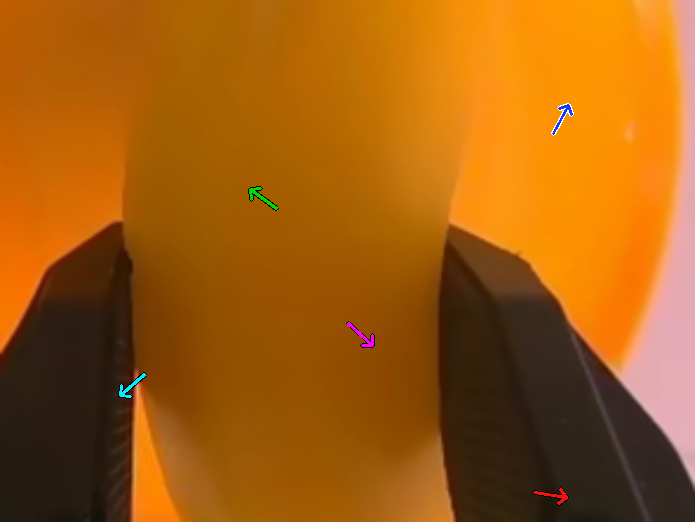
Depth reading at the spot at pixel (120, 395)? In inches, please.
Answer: 3.9 inches.
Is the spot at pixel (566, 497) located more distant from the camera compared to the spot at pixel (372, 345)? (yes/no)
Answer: No.
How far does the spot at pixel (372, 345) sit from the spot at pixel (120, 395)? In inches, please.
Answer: 1.2 inches.
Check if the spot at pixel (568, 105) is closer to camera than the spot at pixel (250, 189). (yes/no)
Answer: No.
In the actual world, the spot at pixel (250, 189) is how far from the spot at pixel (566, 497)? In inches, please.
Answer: 1.7 inches.
